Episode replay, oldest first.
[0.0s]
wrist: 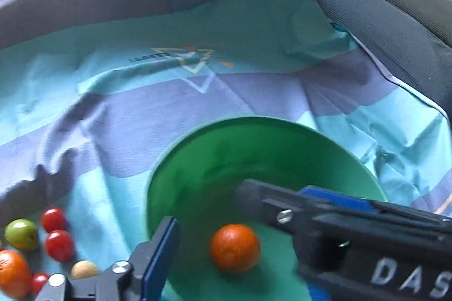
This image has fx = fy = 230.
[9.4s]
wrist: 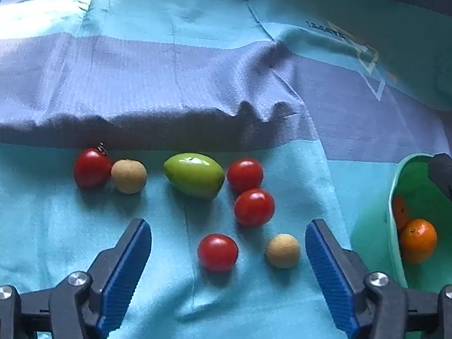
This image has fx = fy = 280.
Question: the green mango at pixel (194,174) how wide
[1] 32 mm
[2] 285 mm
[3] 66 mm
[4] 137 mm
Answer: 1

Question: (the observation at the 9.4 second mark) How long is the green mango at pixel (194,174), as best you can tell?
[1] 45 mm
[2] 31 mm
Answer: 1

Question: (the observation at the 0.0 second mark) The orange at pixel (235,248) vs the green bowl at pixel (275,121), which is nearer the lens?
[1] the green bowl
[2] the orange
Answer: 2

